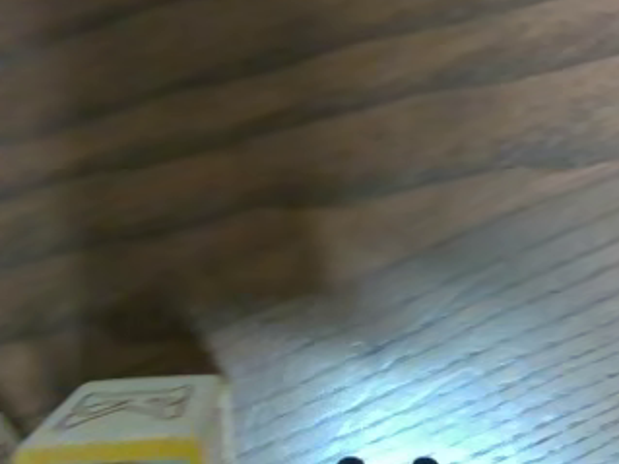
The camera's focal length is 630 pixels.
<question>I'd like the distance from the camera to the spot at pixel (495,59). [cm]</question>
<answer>12.4 centimeters</answer>
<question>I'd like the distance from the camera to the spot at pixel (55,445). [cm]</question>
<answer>9.9 centimeters</answer>
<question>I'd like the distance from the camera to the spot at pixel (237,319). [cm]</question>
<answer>12.9 centimeters</answer>
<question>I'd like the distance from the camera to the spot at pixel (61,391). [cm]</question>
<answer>13.1 centimeters</answer>
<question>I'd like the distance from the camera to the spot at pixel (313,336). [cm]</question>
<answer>13.0 centimeters</answer>
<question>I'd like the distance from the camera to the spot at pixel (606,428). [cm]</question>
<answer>13.2 centimeters</answer>
